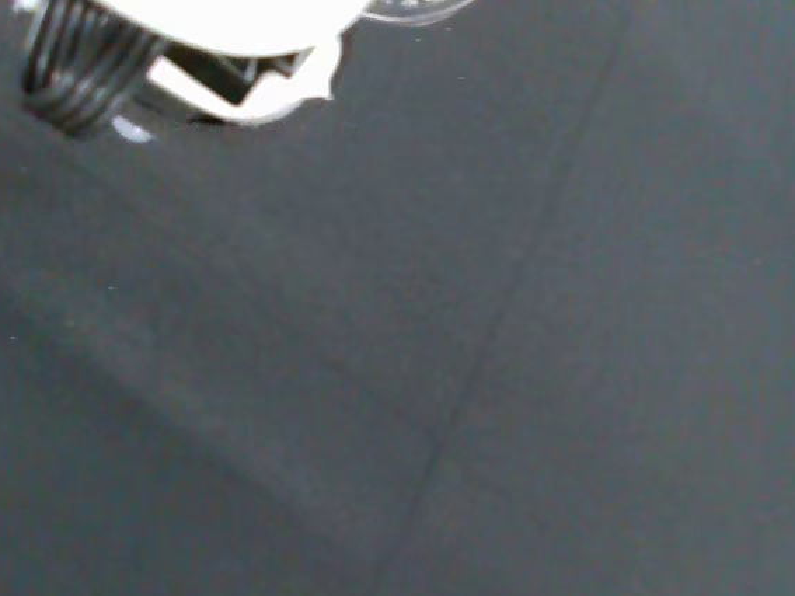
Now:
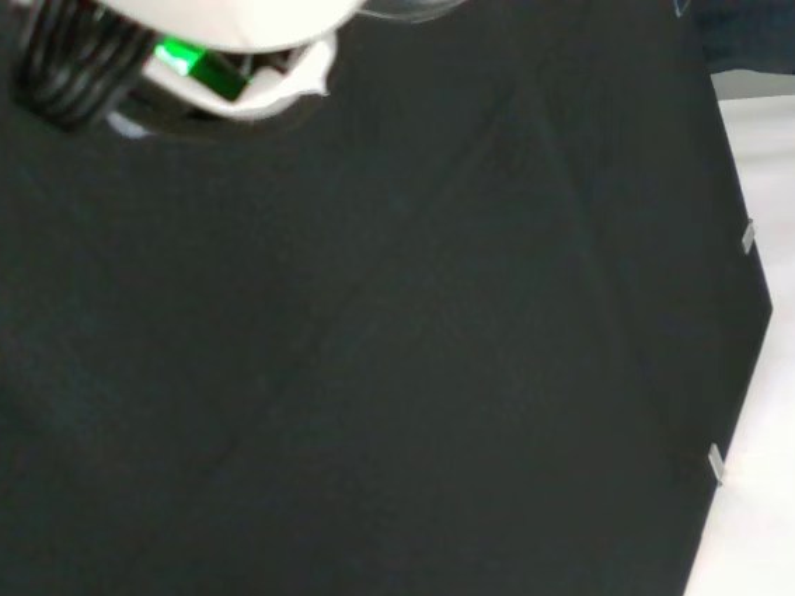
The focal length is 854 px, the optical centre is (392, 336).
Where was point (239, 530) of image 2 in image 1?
[467, 547]
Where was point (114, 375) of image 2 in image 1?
[296, 421]
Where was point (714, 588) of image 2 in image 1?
out of view
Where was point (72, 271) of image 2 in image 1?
[229, 334]
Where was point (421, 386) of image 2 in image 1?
[618, 356]
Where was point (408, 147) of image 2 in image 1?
[527, 120]
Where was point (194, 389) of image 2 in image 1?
[378, 416]
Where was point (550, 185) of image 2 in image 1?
[698, 111]
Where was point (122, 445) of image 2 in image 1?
[324, 487]
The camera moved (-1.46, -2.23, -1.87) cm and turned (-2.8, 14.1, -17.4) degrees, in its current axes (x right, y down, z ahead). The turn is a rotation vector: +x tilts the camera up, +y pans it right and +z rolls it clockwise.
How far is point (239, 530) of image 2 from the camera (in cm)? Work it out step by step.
In image 1: (467, 547)
Lens distortion: small
Without the rotation = (467, 547) rotated by (2.8, -14.1, 17.4) degrees = (198, 488)
Shift in y = 488 - 530 = -42 px
Pixels from centre = 488 - 336 = 152 px
Depth = (focal length * move down - pixels from centre * move ahead) / shift = (854 * (-2.23) - 152 * (-1.87)) / (-42) = (-1904.42 - (-284.24)) / (-42) = -1620.18 / (-42) = 38.6 cm
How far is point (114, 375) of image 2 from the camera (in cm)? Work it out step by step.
In image 1: (296, 421)
Lens distortion: small
Without the rotation = (296, 421) rotated by (2.8, -14.1, 17.4) degrees = (60, 316)
Shift in y = 316 - 375 = -59 px
Pixels from centre = 316 - 336 = -20 px
Depth = (focal length * move down - pixels from centre * move ahead) / shift = (854 * (-2.23) - (-20) * (-1.87)) / (-59) = (-1904.42 - 37.4) / (-59) = -1941.82 / (-59) = 32.9 cm
